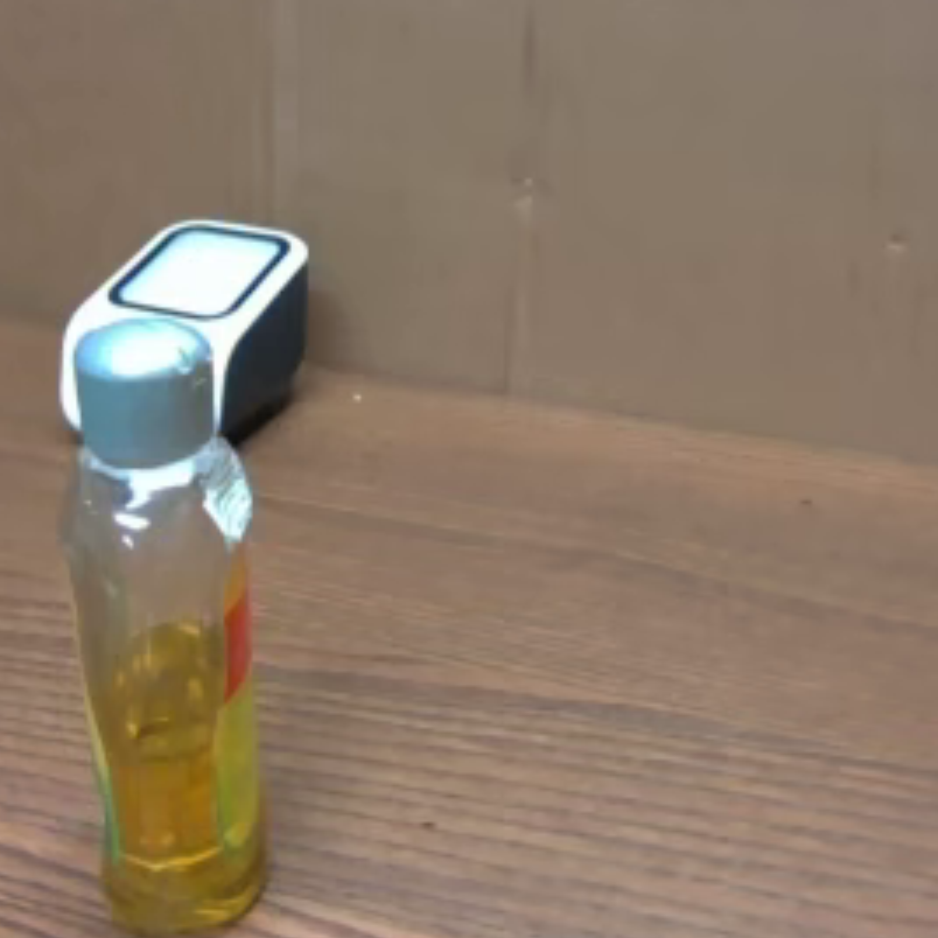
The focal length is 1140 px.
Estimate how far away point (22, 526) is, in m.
0.497
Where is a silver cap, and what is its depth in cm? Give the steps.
Location: (141, 358)
Edge pixels: (138, 319), (152, 462)
Size in pixels = √((152 − 138)² + (462 − 319)²) = 144 px
Real size ≈ 3.3 cm
Depth = focal length × real size / size in pixels = 1140 × 3.3 / 144 = 26.1 cm
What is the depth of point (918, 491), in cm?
58.1
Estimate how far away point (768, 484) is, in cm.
57.5
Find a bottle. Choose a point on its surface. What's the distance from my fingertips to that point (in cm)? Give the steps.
Where the fingertips would meet: at (491, 856), depth ≈ 9.5 cm
Bottle: at (159, 512), depth ≈ 26.3 cm
Ahead = object depth − fingertip depth = 26.3 − 9.5 = 16.8 cm
Right of the fingertips ≈ -7.7 cm
Down from the fingertips ≈ -1.8 cm
Total distance = √(ahead² + right² + down²) = √(16.8² + (-7.7)² + (-1.8)²) = 18.6 cm
